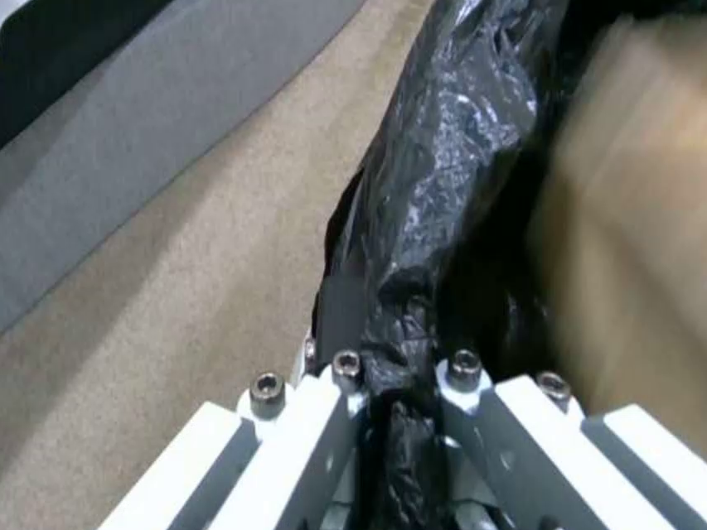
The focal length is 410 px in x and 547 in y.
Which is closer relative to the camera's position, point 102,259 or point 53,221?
point 53,221

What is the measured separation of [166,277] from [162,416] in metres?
0.146

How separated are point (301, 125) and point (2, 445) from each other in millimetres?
510

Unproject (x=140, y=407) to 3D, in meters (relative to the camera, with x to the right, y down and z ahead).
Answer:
(-0.240, 0.121, 0.446)

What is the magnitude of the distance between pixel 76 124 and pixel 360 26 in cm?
57.0

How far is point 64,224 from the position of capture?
0.476 meters

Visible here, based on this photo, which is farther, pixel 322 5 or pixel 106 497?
pixel 322 5

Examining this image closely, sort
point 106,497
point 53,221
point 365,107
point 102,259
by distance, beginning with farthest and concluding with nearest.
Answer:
1. point 365,107
2. point 102,259
3. point 53,221
4. point 106,497

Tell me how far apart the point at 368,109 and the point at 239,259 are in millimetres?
317

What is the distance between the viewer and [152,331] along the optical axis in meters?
0.491

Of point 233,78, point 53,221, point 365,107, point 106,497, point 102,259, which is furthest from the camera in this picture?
point 365,107

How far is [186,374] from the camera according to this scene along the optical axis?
468mm

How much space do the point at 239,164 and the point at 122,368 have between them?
286 millimetres

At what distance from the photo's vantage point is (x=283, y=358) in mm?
488

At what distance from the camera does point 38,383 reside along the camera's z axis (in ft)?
1.475

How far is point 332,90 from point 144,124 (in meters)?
0.335

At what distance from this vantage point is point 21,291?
1.514ft

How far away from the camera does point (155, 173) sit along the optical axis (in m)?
0.567

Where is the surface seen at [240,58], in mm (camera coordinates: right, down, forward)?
(-173, -238, 615)

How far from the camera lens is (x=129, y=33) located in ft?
1.477

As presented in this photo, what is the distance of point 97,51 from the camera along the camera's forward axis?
416 mm

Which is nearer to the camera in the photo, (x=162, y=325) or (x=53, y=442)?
(x=53, y=442)

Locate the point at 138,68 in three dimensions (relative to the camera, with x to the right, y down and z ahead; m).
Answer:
(-0.260, -0.179, 0.480)
